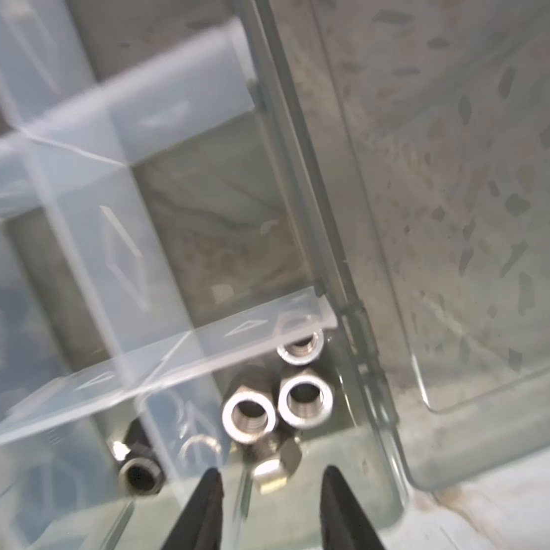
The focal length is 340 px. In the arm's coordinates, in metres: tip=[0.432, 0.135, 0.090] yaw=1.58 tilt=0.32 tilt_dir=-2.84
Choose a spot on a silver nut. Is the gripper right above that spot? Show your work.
Silver nut: at (277, 453)
Going straight down, the gripper lands at: (280, 400)
Error right in the image ≈ -0.001 m
Error up in the image ≈ -0.025 m
Image right, in the arm's axes = (cos(yaw), sin(yaw)) = (cos(1.58), sin(1.58)) = (-0.009, 1.000)
Image up, in the arm's axes = (-sin(yaw), cos(yaw)) = (-1.000, -0.009)
Move = error right · image right + error up · image up = -0.001 · (-0.009, 1.000) + (-0.025) · (-1.000, -0.009) = (0.025, -0.001) m
Target = tip + move = (0.432, 0.135) + (0.025, -0.001) = (0.457, 0.134) m
Distance to move = √(0.025² + (-0.001)²) = 0.025 m
Lined up (within 0.02 m)? 0.025 ≥ 0.02, so no
